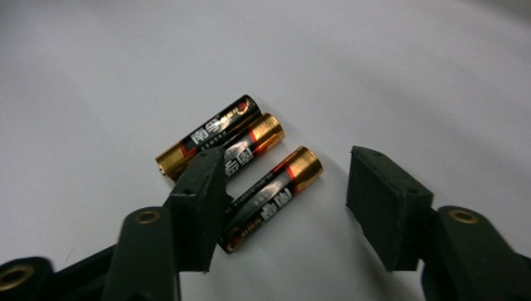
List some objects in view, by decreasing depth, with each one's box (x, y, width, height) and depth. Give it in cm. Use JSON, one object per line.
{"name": "black and gold battery", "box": [155, 95, 107, 86], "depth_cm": 11.7}
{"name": "black and gold battery", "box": [224, 113, 60, 65], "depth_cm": 11.4}
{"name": "black and gold battery", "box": [219, 147, 104, 106], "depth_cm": 10.8}

